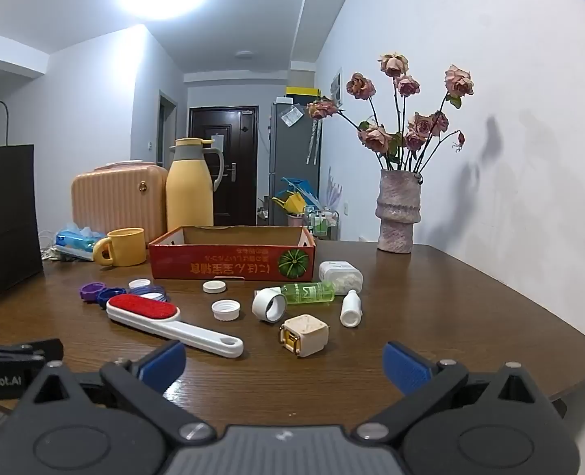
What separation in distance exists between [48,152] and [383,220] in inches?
143.26

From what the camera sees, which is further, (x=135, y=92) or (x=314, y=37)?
(x=314, y=37)

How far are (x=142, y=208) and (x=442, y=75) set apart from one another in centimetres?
108.8

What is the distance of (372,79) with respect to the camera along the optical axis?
5.332 ft

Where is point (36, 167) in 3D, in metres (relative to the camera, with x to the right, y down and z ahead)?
(-2.997, -0.946, 2.560)

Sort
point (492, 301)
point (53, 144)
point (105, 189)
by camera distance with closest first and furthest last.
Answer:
1. point (492, 301)
2. point (105, 189)
3. point (53, 144)

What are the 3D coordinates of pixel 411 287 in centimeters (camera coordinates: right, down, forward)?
(24.6, 9.8, 58.5)

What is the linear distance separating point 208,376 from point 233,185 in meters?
4.96

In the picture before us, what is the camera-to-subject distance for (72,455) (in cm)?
3.4

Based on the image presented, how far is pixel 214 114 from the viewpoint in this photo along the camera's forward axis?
4.79 m

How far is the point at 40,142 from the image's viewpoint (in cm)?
250.7

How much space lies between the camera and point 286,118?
3.26 m

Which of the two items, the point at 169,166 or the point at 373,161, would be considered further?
the point at 169,166

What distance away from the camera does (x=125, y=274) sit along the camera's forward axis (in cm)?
59.9

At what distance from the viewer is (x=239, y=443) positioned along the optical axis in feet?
0.15

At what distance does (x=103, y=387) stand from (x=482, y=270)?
0.88 m

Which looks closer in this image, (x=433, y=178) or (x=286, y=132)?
(x=433, y=178)

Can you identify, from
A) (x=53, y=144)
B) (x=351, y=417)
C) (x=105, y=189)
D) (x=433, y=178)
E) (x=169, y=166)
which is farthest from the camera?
(x=169, y=166)

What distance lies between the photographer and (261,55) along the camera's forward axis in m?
3.83

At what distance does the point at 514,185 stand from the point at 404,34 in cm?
98.5

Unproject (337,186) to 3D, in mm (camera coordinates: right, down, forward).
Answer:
(384, -445, 2576)

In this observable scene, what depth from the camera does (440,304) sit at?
495 mm

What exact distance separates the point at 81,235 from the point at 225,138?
457.0 cm
